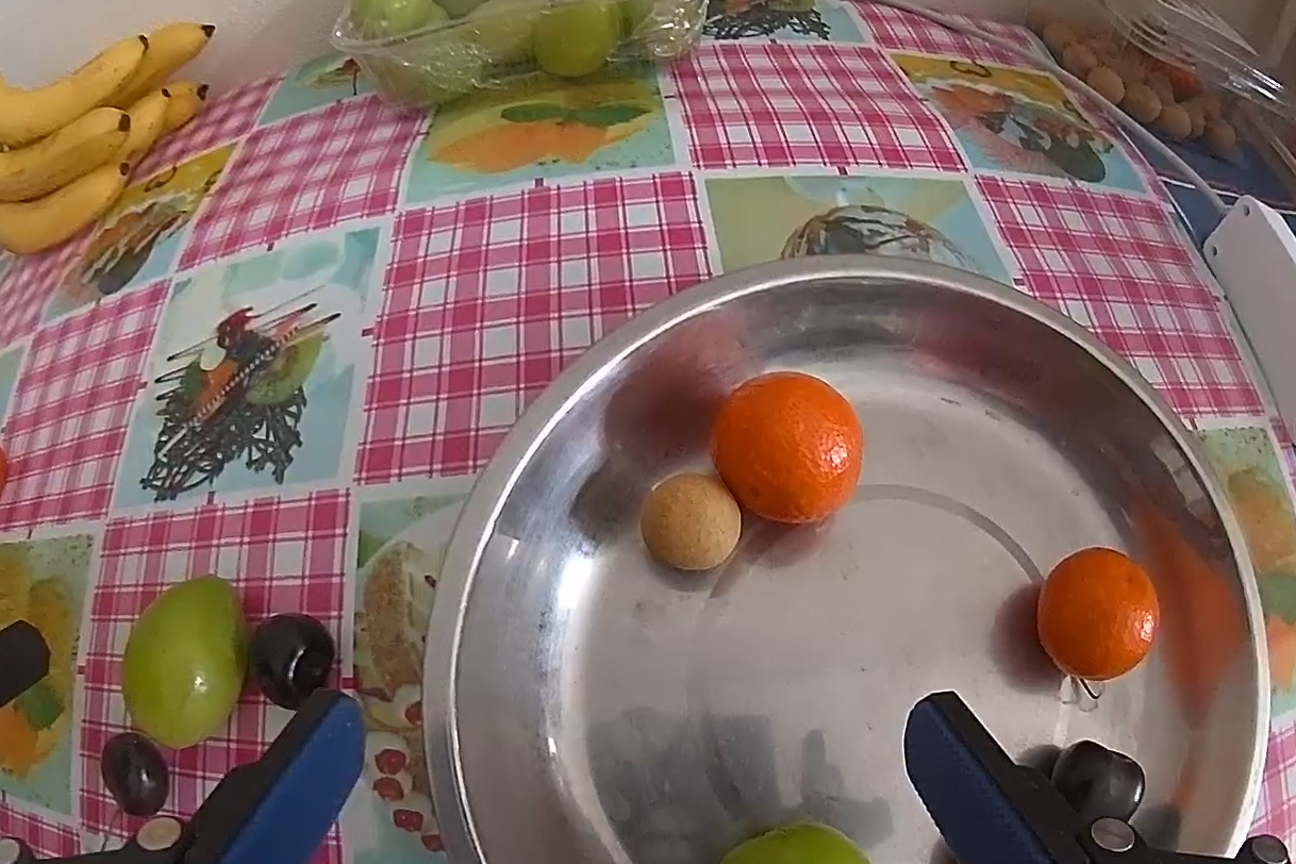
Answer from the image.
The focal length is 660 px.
To wedge a folded napkin into the gap between the dark cherry at (1099, 780) and the tan ball-shaped fruit at (690, 521), which side of the tan ball-shaped fruit at (690, 521) should it go against, from the camera's view: right or left?
right
If this photo were mirrored left-to-right, would the tan ball-shaped fruit at (690, 521) appear on the right or left of the dark cherry at (1099, 780)?
right
Scanning upward from the bottom edge of the image, which of the dark cherry at (1099, 780) or the tan ball-shaped fruit at (690, 521) do you hit first?
the dark cherry
